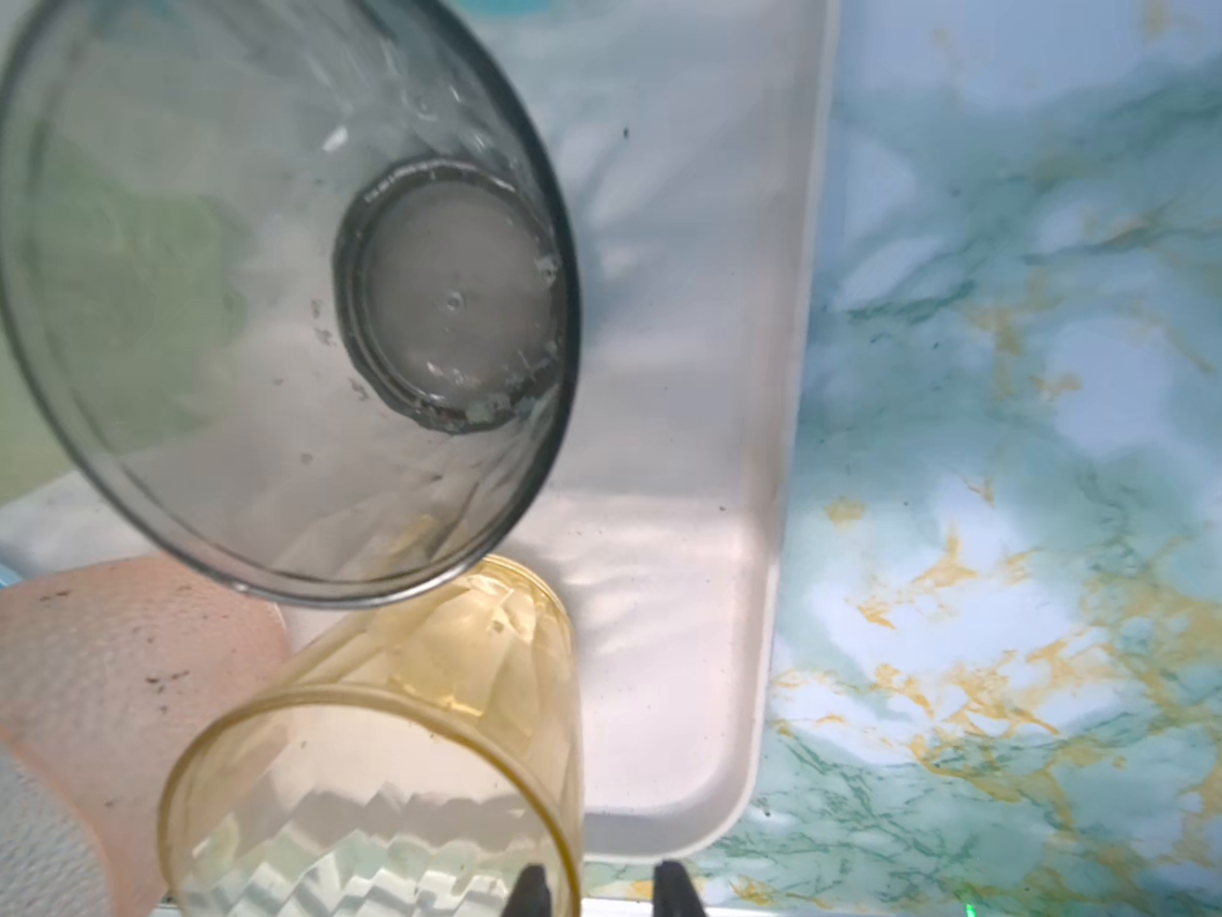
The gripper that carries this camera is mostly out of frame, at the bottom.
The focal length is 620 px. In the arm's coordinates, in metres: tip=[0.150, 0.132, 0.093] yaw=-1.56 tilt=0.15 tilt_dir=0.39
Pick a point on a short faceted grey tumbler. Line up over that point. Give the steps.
Short faceted grey tumbler: at (403, 346)
Where the gripper would land: (602, 635)
Gap right in the image ~ -0.050 m
Gap up in the image ~ 0.072 m
Image right, in the arm's axes = (cos(yaw), sin(yaw)) = (cos(-1.56), sin(-1.56)) = (0.011, -1.000)
Image up, in the arm's axes = (-sin(yaw), cos(yaw)) = (1.000, 0.011)
Move = gap right * image right + gap up * image up = -0.050 * (0.011, -1.000) + 0.072 * (1.000, 0.011) = (0.071, 0.051) m
Goal = tip + move = (0.150, 0.132) + (0.071, 0.051) = (0.221, 0.183) m
Length of the move = sqrt(0.071**2 + 0.051**2) = 0.087 m
Lined up already (within 0.02 m)? 0.087 >= 0.02, so no
